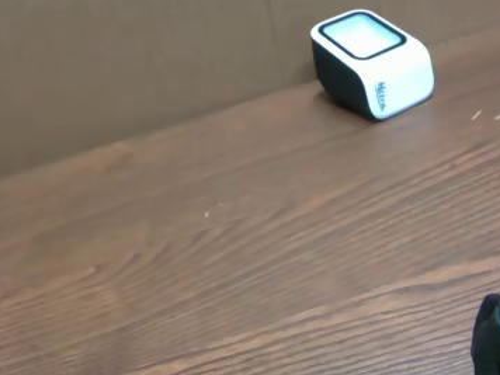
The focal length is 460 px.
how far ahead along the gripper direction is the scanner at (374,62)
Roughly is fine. approximately 40 centimeters
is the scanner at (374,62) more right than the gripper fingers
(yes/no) yes
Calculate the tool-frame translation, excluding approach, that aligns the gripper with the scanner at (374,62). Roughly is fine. right 15 centimeters, then down 5 centimeters
